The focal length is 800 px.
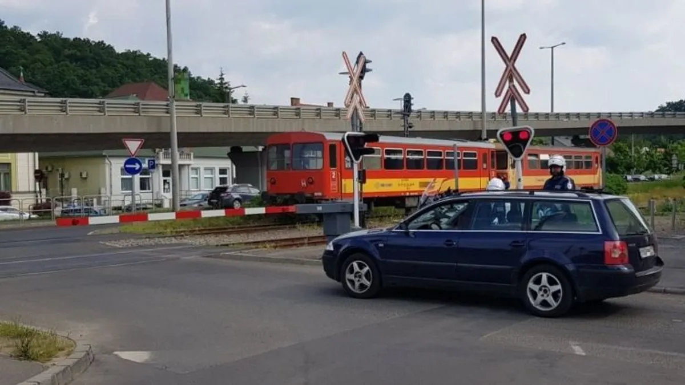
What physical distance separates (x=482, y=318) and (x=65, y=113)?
31.8 m

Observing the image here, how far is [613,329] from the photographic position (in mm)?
8836

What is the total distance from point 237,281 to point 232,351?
17.6ft

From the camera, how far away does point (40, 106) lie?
120 feet

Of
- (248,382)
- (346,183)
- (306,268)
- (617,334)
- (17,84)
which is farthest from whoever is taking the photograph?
(17,84)

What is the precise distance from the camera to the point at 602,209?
934cm

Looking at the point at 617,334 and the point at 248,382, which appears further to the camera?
the point at 617,334

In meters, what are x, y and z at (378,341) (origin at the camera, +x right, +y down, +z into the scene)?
(0.38, 1.56, 8.35)

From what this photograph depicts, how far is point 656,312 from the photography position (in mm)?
9898

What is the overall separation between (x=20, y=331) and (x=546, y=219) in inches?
241

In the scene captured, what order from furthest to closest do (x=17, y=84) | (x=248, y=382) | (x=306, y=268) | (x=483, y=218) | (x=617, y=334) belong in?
(x=17, y=84) > (x=306, y=268) > (x=483, y=218) > (x=617, y=334) > (x=248, y=382)

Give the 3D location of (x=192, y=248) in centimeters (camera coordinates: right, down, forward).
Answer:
(-383, 143, 2036)

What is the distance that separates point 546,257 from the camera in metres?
9.48

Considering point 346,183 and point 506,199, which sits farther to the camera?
point 346,183

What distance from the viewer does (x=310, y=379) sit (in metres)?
6.86

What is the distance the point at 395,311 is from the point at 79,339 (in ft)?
12.6

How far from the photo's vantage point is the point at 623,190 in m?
41.5

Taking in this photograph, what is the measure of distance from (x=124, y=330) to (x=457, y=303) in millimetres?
4314

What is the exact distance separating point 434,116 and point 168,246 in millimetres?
37733

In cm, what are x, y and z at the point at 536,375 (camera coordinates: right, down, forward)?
(167, 158, 687)

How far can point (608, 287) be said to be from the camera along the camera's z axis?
9.18m

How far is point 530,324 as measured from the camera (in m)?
9.17
